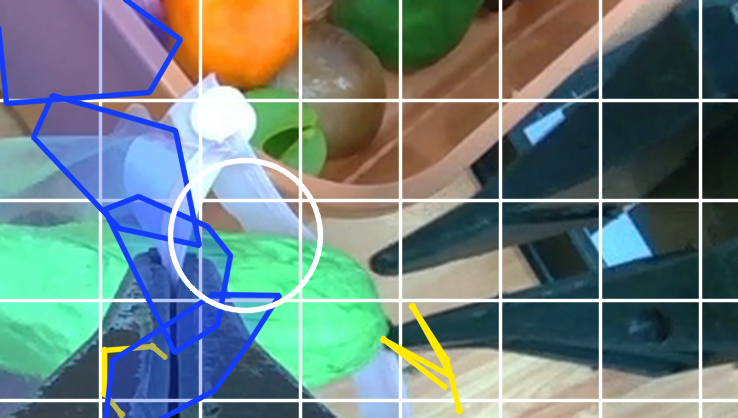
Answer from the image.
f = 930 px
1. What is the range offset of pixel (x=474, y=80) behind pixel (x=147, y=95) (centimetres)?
22.5 cm.
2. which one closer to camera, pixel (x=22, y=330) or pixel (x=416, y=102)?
Pixel (x=22, y=330).
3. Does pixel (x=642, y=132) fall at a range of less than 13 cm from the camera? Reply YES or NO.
NO.
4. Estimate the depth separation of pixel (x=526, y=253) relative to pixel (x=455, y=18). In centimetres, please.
7.5 cm.
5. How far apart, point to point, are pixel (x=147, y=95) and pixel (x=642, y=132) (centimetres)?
16.2 cm.
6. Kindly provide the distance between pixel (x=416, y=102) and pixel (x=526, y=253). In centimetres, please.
11.4 cm.
